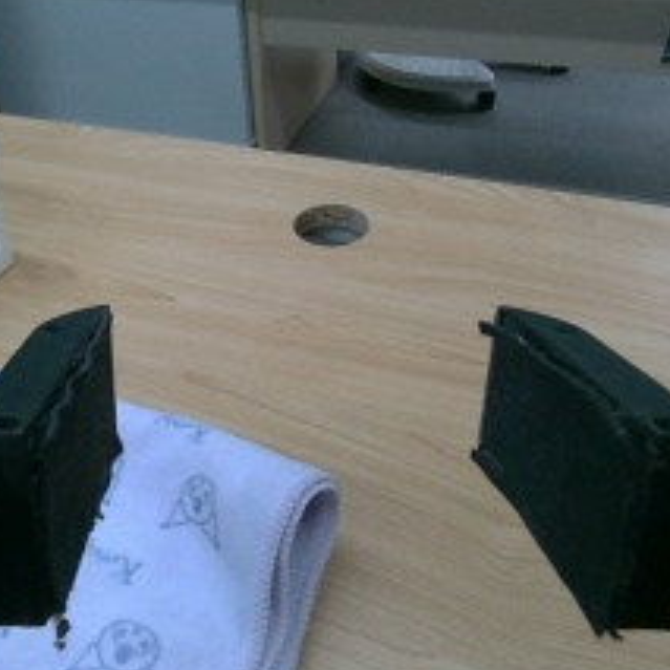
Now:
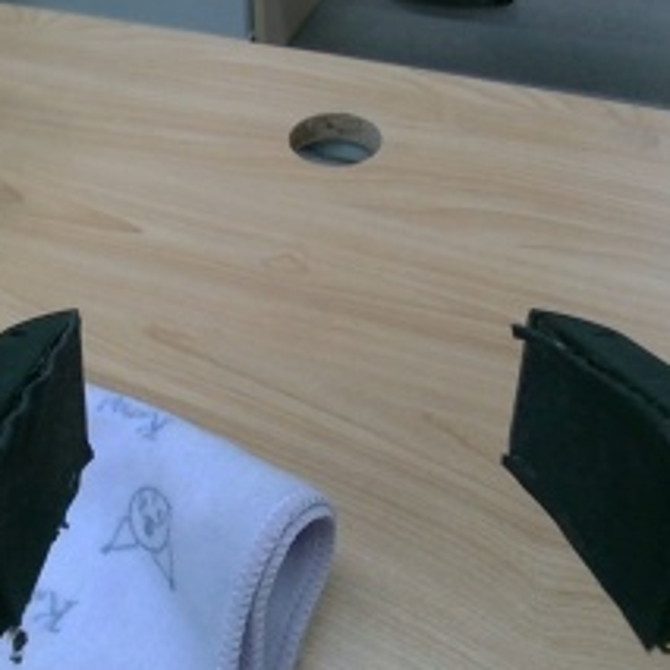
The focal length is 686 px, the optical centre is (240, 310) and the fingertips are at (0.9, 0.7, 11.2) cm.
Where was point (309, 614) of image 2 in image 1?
[322, 569]
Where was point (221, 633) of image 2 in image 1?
[256, 572]
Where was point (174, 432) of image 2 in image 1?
[215, 435]
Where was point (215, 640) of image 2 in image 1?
[252, 577]
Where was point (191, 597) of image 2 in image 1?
[232, 552]
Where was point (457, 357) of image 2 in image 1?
[435, 389]
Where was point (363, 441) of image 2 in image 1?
[359, 453]
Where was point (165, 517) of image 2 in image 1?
[210, 496]
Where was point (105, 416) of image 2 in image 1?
[161, 428]
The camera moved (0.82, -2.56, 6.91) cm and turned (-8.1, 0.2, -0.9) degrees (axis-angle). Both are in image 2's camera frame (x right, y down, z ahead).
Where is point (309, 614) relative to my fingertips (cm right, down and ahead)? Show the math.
In image 1: (322, 569)
Lens distortion: small
Without the rotation = (322, 569) rotated by (8.1, -0.2, 0.9) degrees = (313, 464)
Parallax in y = 464 - 614 = -150 px
Pixels from centre = 464 - 310 = 154 px
Depth = (focal length * move down - pixels from centre * move ahead) / parallax = (686 * (-2.56) - 154 * 6.91) / (-150) = (-1756.16 - 1064.14) / (-150) = -2820.3 / (-150) = 18.8 cm
Right of the camera = (x - centre x) * depth / focal length = (309 - 240) * 18.8 / 686 = 1.9 cm
Down from the camera = (y - centre y) * depth / focal length = (614 - 310) * 18.8 / 686 = 8.3 cm
Offset = (right, down, depth) - fingertips = (1.9, 8.3, 18.8) - (0.9, 0.7, 11.2) = (1.0, 7.6, 7.6) cm
Between the fingers? no
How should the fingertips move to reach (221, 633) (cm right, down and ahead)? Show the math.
In image 1: (256, 572)
Lens distortion: small
Without the rotation = (256, 572) rotated by (8.1, -0.2, 0.9) degrees = (250, 466)
Parallax in y = 466 - 633 = -167 px
Pixels from centre = 466 - 310 = 156 px
Depth = (focal length * move down - pixels from centre * move ahead) / parallax = (686 * (-2.56) - 156 * 6.91) / (-167) = (-1756.16 - 1077.96) / (-167) = -2834.12 / (-167) = 17.0 cm
Right of the camera = (x - centre x) * depth / focal length = (221 - 240) * 17.0 / 686 = -0.5 cm
Down from the camera = (y - centre y) * depth / focal length = (633 - 310) * 17.0 / 686 = 8.0 cm
Offset = (right, down, depth) - fingertips = (-0.5, 8.0, 17.0) - (0.9, 0.7, 11.2) = (-1.4, 7.3, 5.8) cm
Between the fingers? no
